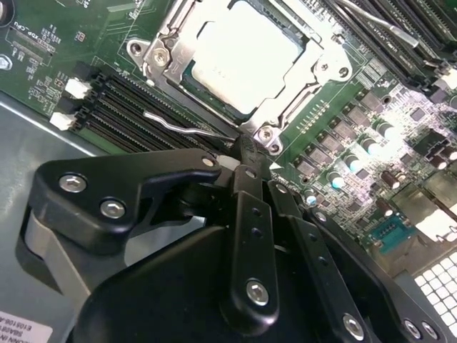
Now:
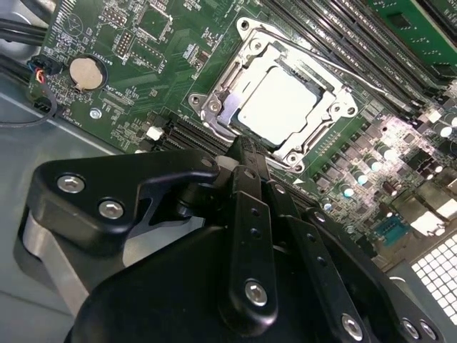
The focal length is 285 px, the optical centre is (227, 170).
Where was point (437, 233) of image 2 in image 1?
[448, 238]
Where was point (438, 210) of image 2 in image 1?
[451, 208]
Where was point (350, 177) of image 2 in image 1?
[340, 164]
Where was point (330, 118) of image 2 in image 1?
[316, 81]
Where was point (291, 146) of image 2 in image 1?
[265, 117]
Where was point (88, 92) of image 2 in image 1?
out of view
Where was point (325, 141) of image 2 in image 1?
[310, 114]
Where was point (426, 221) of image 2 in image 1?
[436, 222]
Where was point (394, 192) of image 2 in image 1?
[396, 184]
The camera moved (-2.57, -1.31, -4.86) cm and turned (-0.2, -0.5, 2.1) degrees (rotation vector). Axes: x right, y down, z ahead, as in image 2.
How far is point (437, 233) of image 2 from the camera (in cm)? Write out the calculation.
Match in image 1: (448, 238)
Lens distortion: small
With the camera's turn undone = (448, 238) rotated by (0.2, 0.5, -2.1) degrees = (454, 229)
Shift in x = 454 - 437 = 17 px
Pixels from centre = 454 - 227 = 227 px
Depth = (focal length * move right - pixels from centre * move ahead) / shift = (285 * (-2.57) - 227 * (-4.86)) / 17 = (-732.45 - (-1103.22)) / 17 = 370.77 / 17 = 21.8 cm
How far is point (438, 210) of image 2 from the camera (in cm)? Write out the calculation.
Match in image 1: (451, 208)
Lens distortion: too large to triangulate
Depth by eye ~ 21.1 cm
